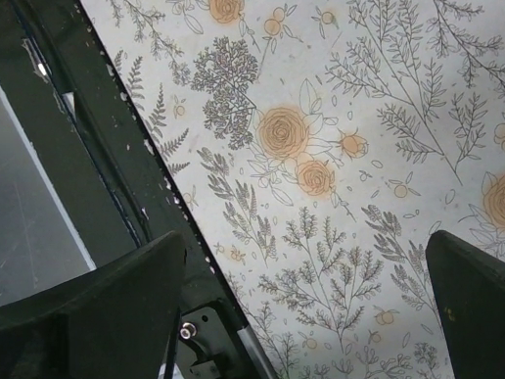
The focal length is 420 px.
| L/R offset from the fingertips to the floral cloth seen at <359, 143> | 1.5 in to the right |
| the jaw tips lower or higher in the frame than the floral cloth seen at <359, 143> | lower |
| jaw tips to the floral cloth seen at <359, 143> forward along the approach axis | 5.4 in |
